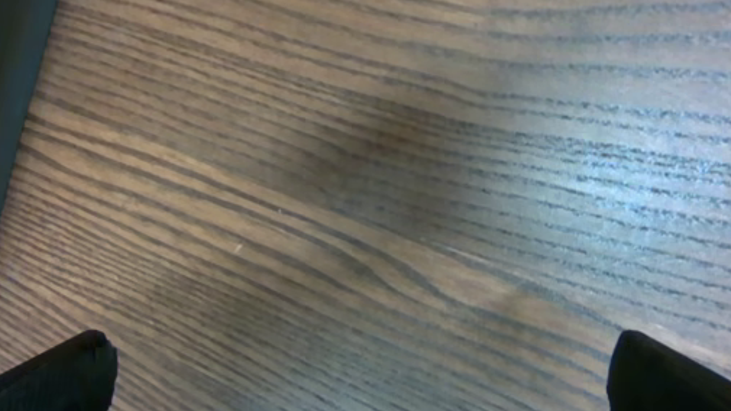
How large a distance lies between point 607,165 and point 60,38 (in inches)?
8.20

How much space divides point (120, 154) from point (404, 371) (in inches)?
5.17

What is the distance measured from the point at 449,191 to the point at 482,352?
51 millimetres

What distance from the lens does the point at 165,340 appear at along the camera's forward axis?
6.74 inches

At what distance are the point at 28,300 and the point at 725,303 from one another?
0.796ft

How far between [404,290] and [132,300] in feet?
0.338

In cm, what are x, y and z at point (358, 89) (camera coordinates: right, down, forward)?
(-0.3, -3.9, 15.7)

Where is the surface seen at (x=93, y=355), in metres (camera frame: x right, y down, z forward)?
(-0.051, 0.028, 0.087)

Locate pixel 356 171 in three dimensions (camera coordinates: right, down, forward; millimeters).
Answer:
(-3, -11, 157)

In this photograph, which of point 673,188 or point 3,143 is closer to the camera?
point 673,188

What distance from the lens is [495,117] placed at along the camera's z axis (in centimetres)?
14.7

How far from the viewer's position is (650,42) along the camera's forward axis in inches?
5.42

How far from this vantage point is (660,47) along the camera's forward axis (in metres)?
0.137

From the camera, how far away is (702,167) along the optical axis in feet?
0.441

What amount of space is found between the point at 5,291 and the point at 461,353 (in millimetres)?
183

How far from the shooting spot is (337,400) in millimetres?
157

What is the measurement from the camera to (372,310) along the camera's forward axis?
155mm

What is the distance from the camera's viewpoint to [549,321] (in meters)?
0.143

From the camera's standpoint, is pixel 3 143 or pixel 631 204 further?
pixel 3 143

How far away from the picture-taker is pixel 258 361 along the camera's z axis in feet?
0.536

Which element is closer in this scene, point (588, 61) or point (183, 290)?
point (588, 61)
